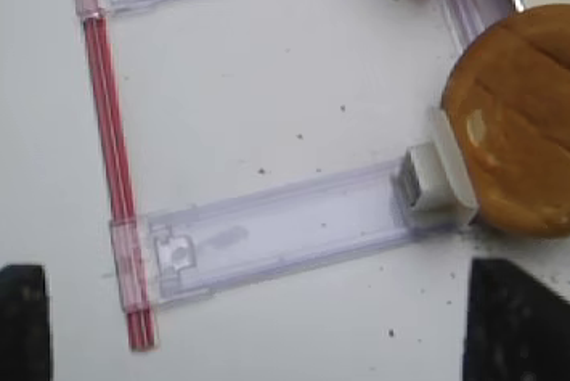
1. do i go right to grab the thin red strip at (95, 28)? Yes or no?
No
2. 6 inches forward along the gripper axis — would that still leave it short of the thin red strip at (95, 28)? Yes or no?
Yes
